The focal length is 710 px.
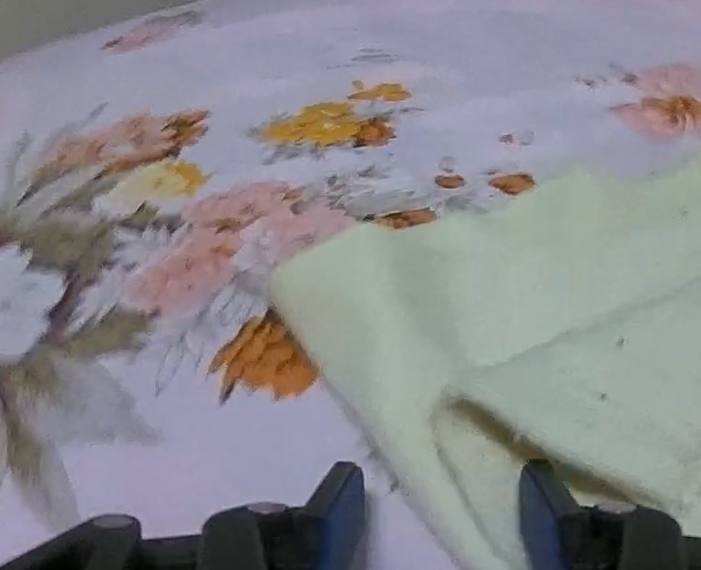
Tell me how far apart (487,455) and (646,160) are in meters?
0.207

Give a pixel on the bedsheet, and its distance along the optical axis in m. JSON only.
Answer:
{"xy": [297, 48], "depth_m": 0.551}

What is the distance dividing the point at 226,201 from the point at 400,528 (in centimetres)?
21.0

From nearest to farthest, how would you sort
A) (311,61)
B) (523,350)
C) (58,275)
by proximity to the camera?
(523,350)
(58,275)
(311,61)

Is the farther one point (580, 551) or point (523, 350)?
point (523, 350)

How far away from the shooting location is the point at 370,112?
0.410 meters

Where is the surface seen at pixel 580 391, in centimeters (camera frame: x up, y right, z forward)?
(-2.8, 5.9, 17.5)

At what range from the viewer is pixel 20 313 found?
0.934ft

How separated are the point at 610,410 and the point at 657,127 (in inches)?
9.24

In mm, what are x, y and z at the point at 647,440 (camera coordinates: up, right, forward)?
(-38, 72, 160)

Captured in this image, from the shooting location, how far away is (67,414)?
0.226 meters

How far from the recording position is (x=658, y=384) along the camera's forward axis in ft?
0.572

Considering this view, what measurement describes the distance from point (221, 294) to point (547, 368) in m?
0.137

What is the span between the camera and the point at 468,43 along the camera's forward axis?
1.641 feet

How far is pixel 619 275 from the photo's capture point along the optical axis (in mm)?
232

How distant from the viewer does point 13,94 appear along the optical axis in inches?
24.45

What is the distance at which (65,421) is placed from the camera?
0.224 meters

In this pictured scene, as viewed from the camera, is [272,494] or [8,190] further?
[8,190]
